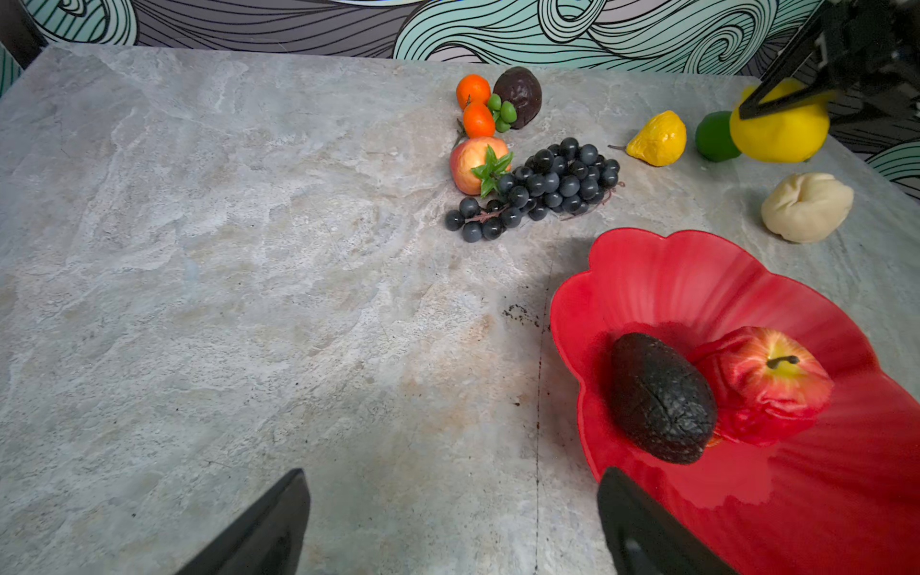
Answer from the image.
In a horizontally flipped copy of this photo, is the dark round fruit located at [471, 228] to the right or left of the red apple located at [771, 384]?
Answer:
right
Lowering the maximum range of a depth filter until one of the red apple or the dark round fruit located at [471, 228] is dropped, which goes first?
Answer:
the dark round fruit
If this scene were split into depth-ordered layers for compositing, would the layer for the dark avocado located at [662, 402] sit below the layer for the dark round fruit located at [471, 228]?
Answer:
no
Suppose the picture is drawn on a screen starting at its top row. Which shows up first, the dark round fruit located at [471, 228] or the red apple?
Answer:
the dark round fruit
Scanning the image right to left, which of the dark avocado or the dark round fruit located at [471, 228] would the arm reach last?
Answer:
the dark round fruit
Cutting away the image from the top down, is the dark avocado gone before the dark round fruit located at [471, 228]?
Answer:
no
